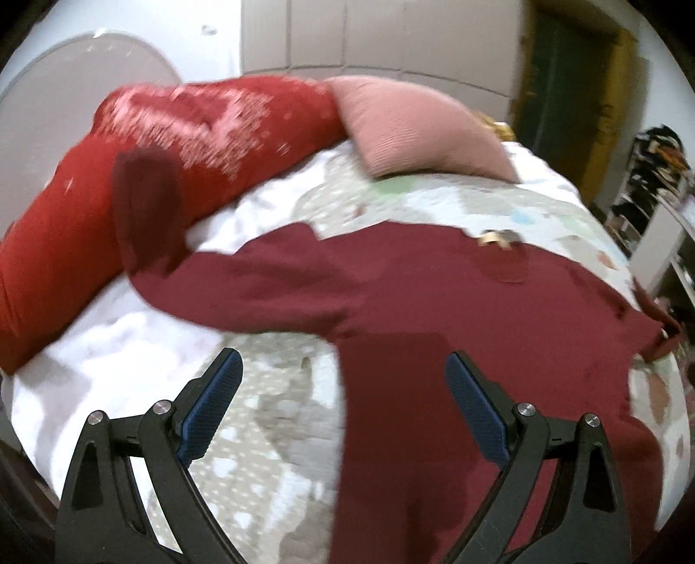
How far does pixel [259, 274] lie from the point of view of this shot, in cm? A rough figure will do. Return JSON.
Answer:
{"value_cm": 24}
Need the camera-distance difference: pixel [227, 68] minus pixel [171, 109]. Use cm. A rough figure will do. Return JSON.
Answer:
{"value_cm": 108}
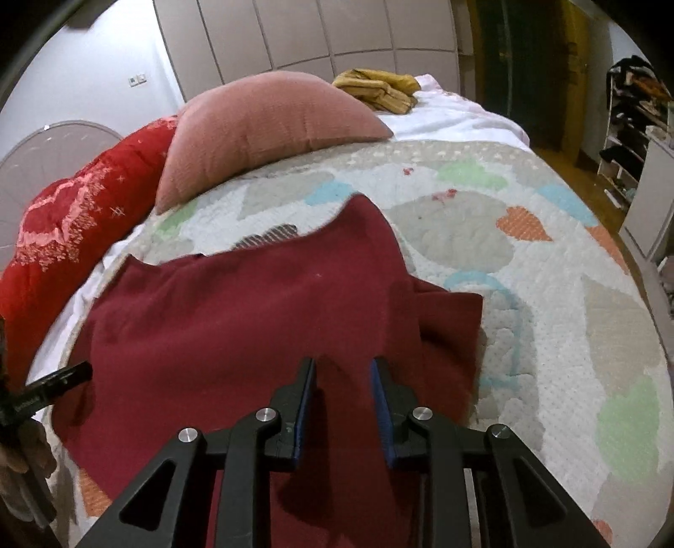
How far does pixel [321, 478] lie from the point of view of this shot, in cm? A rough figure will do. Return JSON.
Answer:
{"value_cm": 10}
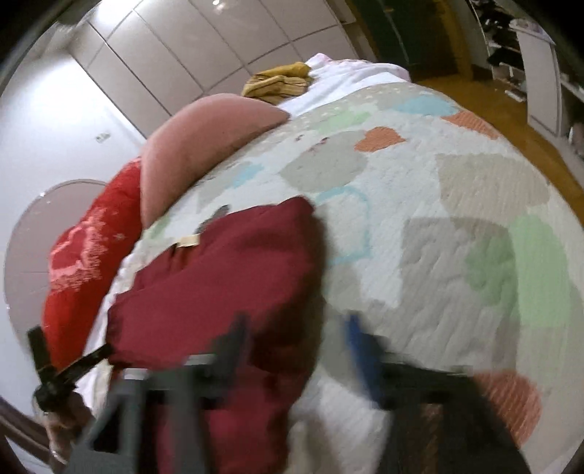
How far does pixel [252, 200] lie from the point of view of this shot, in cm? A rough figure will do. Return JSON.
Answer:
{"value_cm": 29}
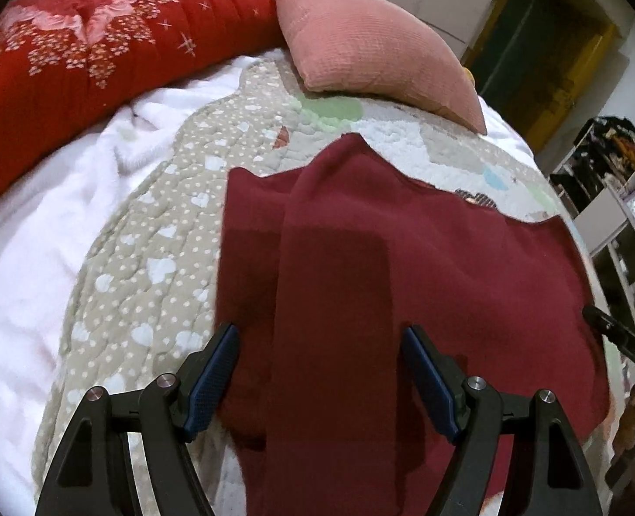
How far does pixel [452, 139] lie from the point of view of this shot, in cm? A rough figure will do. Return JSON.
Answer:
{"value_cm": 35}
